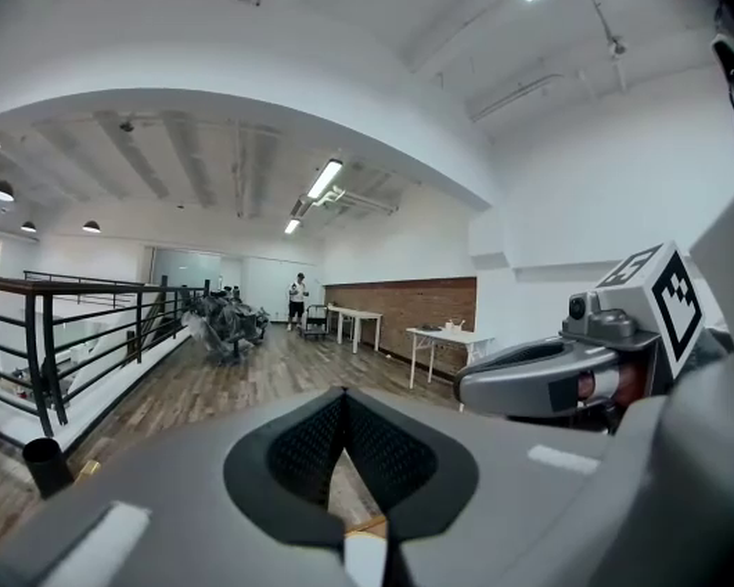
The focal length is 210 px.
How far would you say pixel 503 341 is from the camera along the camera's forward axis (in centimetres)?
203.5

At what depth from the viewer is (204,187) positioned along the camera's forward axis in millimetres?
3836

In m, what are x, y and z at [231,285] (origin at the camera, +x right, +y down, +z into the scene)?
(-3.805, -0.208, 5.193)

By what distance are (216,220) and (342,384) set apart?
5.462m

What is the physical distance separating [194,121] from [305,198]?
2.252 m

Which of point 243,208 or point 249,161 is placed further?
point 243,208

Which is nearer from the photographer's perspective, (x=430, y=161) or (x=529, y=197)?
(x=430, y=161)

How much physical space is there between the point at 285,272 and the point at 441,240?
4.324 m

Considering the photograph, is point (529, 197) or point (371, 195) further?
point (371, 195)

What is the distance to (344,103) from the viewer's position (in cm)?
110.0

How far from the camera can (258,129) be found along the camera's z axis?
214.1 centimetres

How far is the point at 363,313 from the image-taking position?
432.3 cm

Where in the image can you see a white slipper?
(366,566)

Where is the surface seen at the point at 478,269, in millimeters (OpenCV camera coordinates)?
(1324, -281, 2353)

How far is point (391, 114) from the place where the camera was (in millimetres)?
1306

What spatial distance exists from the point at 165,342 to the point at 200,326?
3.857 feet

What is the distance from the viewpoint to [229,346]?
8.182 feet

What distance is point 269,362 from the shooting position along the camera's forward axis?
9.374 ft
